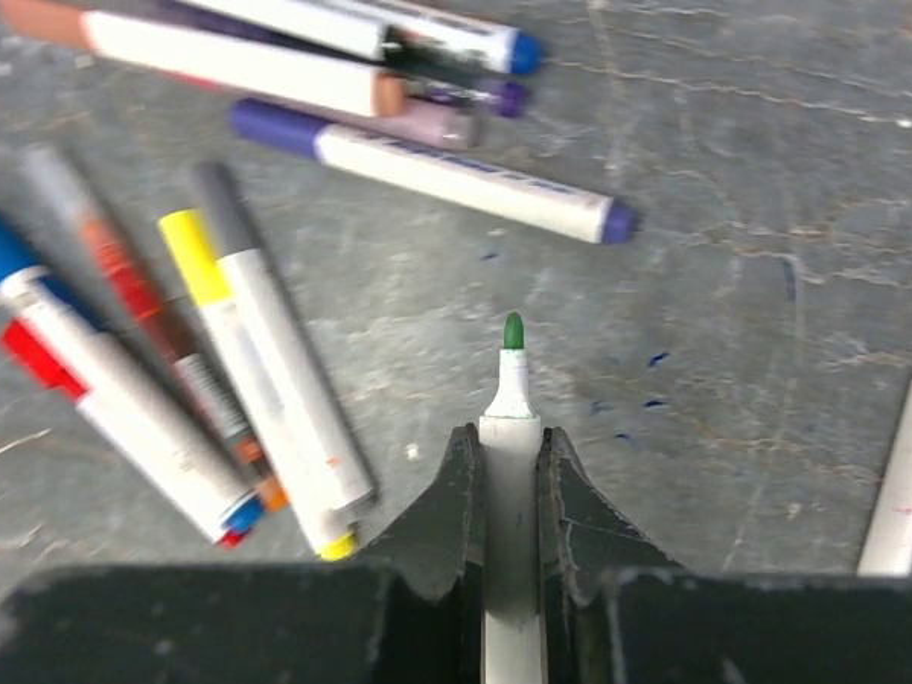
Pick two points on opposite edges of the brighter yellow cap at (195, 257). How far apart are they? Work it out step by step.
Actual size ≈ 3.0 cm
Edges: (174, 213), (216, 301)
Size in pixels = √((216 - 174)² + (301 - 213)²) = 98 px
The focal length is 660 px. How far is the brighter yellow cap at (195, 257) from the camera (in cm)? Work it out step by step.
Depth = focal length × actual size / size in pixels = 660 × 3.0 / 98 = 20.2 cm
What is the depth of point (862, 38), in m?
0.172
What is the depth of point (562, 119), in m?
0.188
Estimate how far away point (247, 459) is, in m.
0.223
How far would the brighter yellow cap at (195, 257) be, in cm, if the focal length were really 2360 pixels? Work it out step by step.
Depth = focal length × actual size / size in pixels = 2360 × 3.0 / 98 = 72.2 cm
